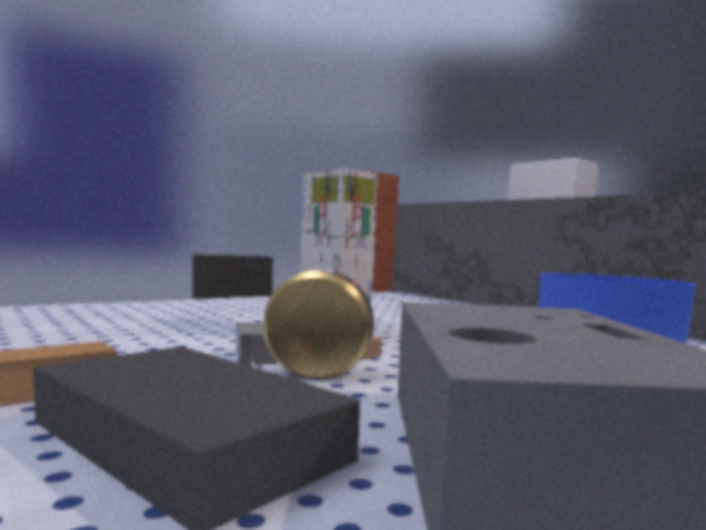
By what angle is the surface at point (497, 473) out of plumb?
~0°.
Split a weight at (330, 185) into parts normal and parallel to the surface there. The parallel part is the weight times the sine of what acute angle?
~90°.
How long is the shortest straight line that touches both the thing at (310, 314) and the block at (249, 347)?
~11 mm.
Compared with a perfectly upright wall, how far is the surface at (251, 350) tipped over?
~0°.
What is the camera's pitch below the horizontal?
~3°.
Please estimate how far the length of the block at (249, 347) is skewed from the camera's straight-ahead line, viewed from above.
~16°.
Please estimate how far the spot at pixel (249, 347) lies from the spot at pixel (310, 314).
~78 mm.
